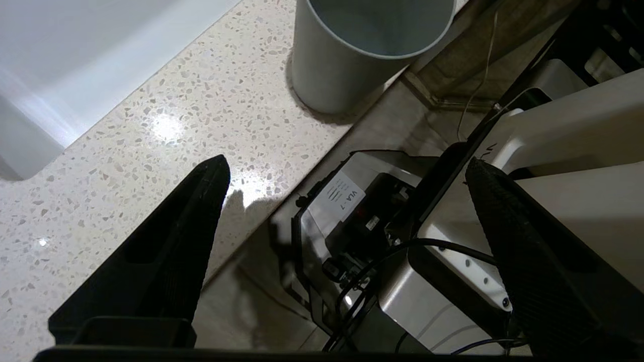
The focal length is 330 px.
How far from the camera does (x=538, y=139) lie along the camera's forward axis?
0.298 m

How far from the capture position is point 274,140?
24.2cm

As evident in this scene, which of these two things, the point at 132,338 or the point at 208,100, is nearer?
the point at 132,338

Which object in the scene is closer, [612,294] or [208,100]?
[612,294]

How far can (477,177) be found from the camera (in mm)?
118

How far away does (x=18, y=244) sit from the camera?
203mm

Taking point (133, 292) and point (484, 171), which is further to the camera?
point (484, 171)

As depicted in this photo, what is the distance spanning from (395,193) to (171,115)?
784mm

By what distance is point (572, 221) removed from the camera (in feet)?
0.633

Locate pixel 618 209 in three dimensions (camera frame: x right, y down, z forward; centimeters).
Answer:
(15.6, 1.3, 17.0)

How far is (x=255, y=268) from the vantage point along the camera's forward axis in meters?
1.061

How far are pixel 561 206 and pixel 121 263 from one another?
0.774ft

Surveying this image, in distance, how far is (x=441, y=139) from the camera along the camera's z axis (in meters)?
1.251

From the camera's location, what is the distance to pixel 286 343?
3.545ft

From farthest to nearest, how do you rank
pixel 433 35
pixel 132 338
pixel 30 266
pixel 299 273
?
pixel 299 273
pixel 30 266
pixel 433 35
pixel 132 338

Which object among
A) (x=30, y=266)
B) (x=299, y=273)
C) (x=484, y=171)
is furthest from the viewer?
(x=299, y=273)

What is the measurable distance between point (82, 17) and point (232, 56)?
0.231 m

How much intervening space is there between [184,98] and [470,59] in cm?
100.0

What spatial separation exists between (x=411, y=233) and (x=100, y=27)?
40.5 centimetres

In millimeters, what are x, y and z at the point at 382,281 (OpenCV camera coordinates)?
(61, 97, 329)

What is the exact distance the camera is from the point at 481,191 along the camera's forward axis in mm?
114

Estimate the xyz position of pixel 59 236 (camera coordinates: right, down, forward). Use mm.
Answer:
(-168, 33, 208)

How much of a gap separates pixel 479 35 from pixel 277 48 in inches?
34.22
